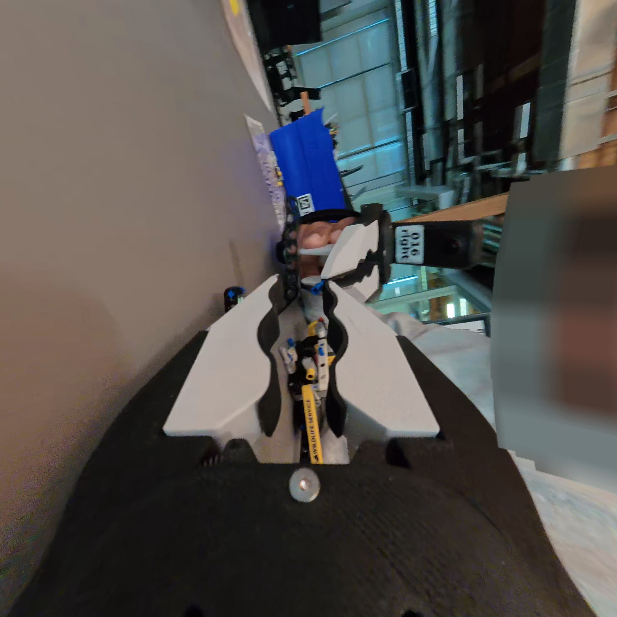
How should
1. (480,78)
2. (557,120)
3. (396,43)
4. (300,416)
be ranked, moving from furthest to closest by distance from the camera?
(396,43), (480,78), (557,120), (300,416)

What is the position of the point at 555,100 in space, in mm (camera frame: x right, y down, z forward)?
(1895, -1592, 1984)

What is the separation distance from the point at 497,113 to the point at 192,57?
4725 mm

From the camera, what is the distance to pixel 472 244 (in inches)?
9.22

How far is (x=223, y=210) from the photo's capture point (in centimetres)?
19.3

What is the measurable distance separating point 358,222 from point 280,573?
202mm

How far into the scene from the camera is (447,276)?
4.299 metres

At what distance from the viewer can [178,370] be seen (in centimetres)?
7.9

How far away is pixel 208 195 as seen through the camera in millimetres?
176

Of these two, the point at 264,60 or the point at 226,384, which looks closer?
the point at 226,384

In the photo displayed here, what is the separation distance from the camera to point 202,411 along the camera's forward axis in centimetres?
6.8

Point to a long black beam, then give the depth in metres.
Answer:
[289, 247], 0.180 metres

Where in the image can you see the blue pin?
(317,287)

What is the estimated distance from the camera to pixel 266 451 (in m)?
0.175

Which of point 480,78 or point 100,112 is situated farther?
point 480,78

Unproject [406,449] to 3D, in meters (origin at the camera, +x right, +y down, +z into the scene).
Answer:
(0.023, 0.033, 0.061)

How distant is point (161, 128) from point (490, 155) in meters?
4.646

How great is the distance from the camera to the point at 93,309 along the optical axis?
0.081 metres
